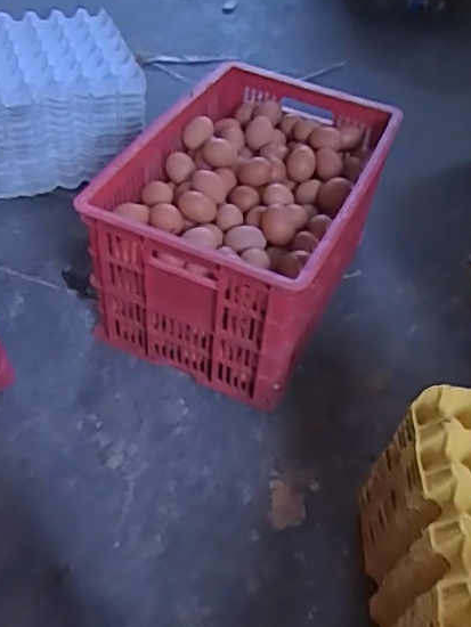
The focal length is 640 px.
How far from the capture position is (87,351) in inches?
38.74

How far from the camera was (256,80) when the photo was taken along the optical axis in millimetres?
1079

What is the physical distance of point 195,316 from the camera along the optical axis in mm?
850

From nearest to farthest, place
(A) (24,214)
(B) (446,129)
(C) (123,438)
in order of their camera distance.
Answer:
1. (C) (123,438)
2. (A) (24,214)
3. (B) (446,129)

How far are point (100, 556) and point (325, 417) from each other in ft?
1.17

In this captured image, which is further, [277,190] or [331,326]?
[331,326]

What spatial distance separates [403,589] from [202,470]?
0.31m

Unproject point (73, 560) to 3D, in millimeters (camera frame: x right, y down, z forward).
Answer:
(-192, 293, 764)

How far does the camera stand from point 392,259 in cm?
114.3

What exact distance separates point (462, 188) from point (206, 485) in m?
0.84

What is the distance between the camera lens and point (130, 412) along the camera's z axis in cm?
91.0

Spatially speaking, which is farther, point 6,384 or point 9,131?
point 9,131

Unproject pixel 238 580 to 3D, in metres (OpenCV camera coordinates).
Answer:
(0.004, 0.314, 0.759)

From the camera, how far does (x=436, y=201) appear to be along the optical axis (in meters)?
1.30

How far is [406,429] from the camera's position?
0.68 metres

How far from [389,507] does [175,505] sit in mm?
271

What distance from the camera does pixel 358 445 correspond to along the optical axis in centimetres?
88.9

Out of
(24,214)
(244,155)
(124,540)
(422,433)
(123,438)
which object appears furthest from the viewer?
(24,214)

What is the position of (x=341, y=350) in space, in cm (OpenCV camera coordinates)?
(16.7, 5.8, 101.7)

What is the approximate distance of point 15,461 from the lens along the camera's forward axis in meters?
0.84

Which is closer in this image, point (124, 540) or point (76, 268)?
point (124, 540)

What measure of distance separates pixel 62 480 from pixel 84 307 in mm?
315

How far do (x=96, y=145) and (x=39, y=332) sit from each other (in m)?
0.38
